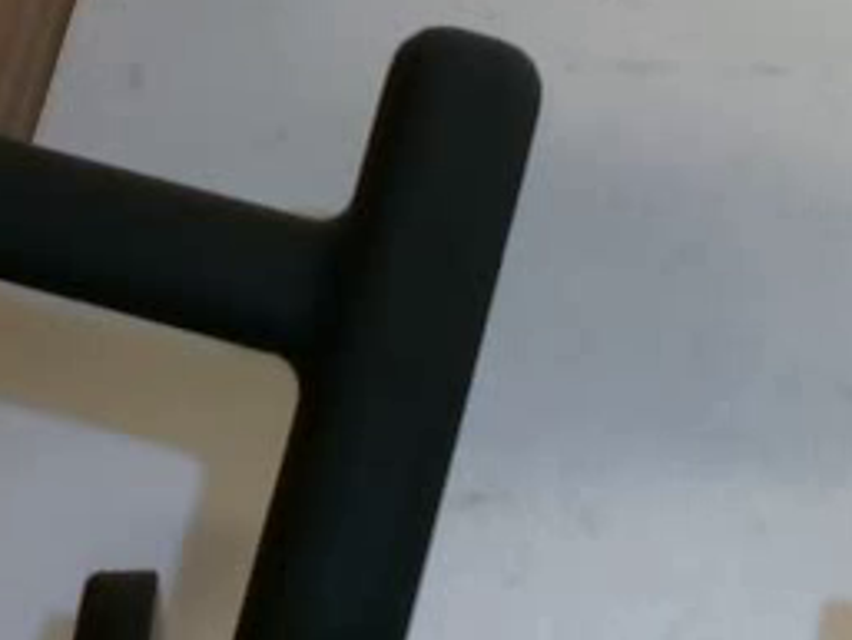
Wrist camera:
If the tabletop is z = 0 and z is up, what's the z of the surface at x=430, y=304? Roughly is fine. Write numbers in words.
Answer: Eighty-five millimetres
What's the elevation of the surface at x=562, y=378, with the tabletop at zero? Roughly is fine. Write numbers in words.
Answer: Zero millimetres
